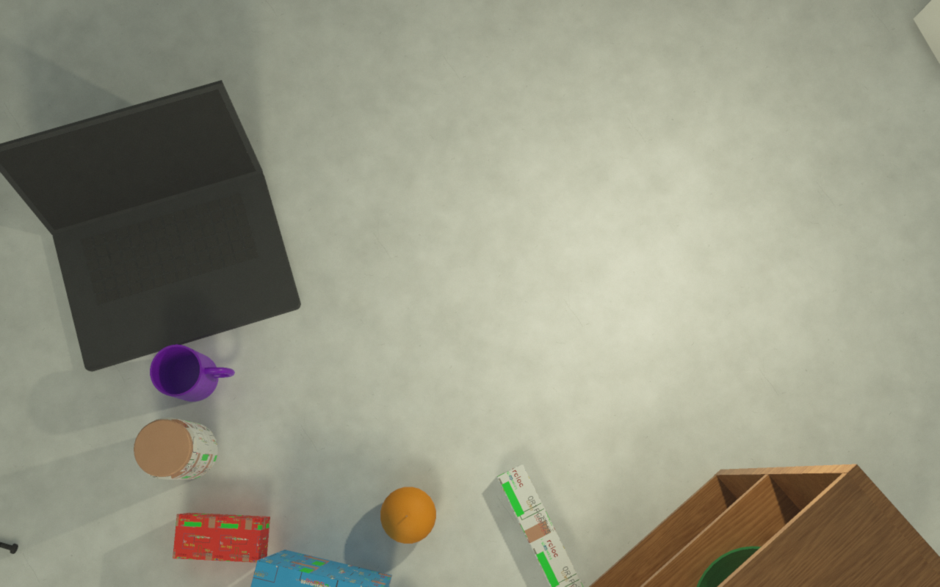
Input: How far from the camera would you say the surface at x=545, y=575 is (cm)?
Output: 153
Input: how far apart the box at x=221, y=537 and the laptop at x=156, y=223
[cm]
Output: 51
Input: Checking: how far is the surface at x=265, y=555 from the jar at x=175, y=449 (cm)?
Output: 23
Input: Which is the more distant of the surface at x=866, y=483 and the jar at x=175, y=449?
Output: jar at x=175, y=449
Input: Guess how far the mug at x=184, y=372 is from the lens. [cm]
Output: 161
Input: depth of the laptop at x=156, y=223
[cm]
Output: 164
